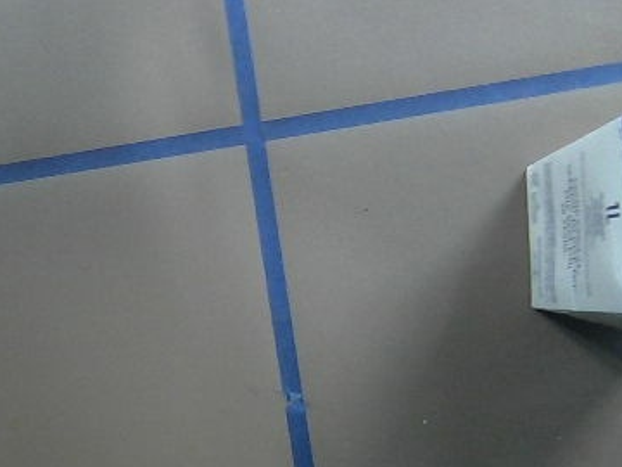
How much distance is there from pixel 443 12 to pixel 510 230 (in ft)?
0.36

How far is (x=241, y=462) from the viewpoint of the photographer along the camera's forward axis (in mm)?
389

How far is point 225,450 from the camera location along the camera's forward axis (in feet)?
1.28

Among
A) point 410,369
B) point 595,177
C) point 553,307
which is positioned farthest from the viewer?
point 410,369

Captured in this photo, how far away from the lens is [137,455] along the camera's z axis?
0.39 meters

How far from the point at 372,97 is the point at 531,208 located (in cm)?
9.3

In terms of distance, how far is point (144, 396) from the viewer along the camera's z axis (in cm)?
39.0

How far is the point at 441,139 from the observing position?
403 mm

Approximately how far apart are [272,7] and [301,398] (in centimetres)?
19.3

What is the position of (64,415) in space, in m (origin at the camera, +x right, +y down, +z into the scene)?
(-0.123, 0.091, 0.388)

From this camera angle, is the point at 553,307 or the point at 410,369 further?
the point at 410,369

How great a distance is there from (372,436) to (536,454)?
0.08 meters

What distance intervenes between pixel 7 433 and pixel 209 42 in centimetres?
21.9

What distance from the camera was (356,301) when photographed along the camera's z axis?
15.60 inches

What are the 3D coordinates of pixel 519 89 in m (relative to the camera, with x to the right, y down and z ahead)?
(0.100, -0.069, 0.405)

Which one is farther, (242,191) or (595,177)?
(242,191)

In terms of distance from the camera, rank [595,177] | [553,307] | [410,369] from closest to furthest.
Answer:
[595,177] → [553,307] → [410,369]

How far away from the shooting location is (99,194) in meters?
0.40

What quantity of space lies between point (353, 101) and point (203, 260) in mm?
107

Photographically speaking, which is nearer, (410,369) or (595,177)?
(595,177)

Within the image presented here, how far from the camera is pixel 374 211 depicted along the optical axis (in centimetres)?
39.9

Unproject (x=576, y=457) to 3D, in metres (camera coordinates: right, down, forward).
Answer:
(0.128, 0.109, 0.394)

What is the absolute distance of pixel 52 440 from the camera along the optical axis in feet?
1.27
